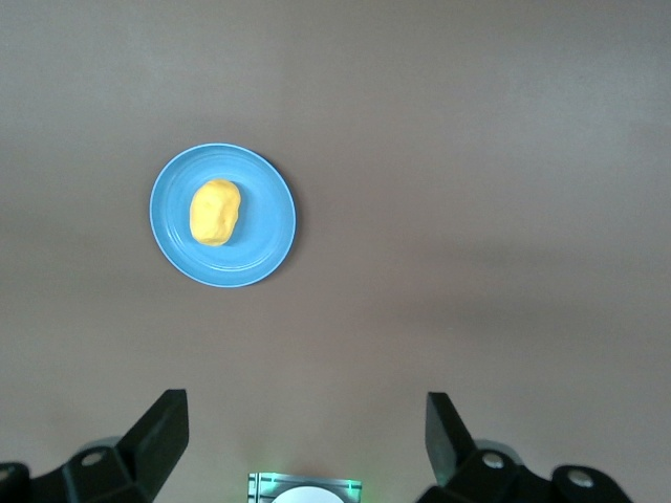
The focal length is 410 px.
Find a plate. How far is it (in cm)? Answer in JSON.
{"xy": [257, 246], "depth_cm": 57.8}
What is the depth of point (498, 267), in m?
0.592
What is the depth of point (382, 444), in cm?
67.4
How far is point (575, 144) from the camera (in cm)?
54.6
